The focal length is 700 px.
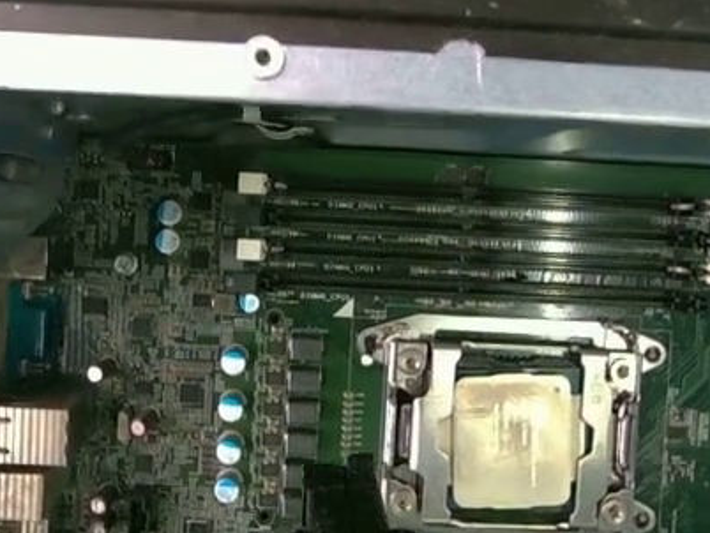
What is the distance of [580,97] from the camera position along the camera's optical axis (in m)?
0.082

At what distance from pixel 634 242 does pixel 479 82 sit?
175 millimetres

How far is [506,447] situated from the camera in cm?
23.2

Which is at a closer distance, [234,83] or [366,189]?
[234,83]

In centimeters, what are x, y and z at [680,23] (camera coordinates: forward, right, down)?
(8.1, 3.7, -2.8)

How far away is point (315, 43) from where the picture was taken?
0.079 metres

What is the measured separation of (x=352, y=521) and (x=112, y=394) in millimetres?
126

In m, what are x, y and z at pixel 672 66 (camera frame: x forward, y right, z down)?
(0.083, 0.037, -0.023)

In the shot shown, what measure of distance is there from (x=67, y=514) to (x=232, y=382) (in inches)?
2.72

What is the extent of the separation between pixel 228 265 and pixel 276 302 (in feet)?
0.068

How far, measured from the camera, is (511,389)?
0.757 feet

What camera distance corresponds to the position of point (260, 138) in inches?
8.33

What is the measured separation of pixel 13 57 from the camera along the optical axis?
0.076 m

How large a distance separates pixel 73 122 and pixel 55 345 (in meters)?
0.084

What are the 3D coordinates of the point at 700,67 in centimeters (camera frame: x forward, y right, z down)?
(8.3, 4.0, -2.3)

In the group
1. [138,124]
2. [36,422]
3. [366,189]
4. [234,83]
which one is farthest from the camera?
[366,189]

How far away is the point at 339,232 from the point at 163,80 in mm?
151

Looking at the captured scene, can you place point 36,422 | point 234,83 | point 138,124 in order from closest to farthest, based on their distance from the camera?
point 234,83 < point 138,124 < point 36,422

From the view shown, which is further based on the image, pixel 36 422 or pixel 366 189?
pixel 366 189

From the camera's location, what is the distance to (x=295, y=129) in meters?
0.203

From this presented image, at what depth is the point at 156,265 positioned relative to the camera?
0.224 metres

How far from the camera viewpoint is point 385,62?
80 mm

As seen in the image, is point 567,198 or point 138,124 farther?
point 567,198
